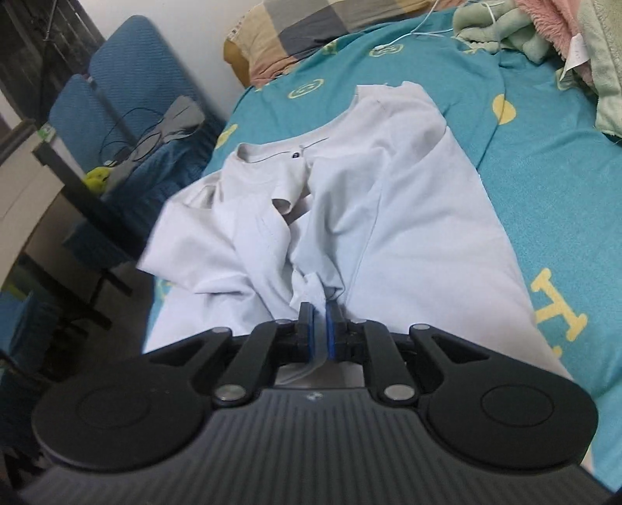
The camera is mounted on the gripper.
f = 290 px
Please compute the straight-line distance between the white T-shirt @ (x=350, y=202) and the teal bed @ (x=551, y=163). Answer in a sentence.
From the white T-shirt @ (x=350, y=202) to the teal bed @ (x=551, y=163) it is 18.8 cm.
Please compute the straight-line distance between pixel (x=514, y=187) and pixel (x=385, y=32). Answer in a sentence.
From pixel (x=514, y=187) to pixel (x=385, y=32) it is 57.1 cm.
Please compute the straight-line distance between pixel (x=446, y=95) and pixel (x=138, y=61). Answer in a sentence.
From pixel (x=446, y=95) to pixel (x=138, y=61) it is 117.1 cm.
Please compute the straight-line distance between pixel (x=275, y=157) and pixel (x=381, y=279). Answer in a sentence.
From pixel (x=275, y=157) to pixel (x=381, y=279) it is 26.9 cm.
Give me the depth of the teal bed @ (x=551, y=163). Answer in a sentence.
The teal bed @ (x=551, y=163) appears at a camera distance of 18.1 cm.
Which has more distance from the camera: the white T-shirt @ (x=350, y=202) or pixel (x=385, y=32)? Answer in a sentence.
From the camera's viewpoint, the farther of pixel (x=385, y=32) and the white T-shirt @ (x=350, y=202) is pixel (x=385, y=32).
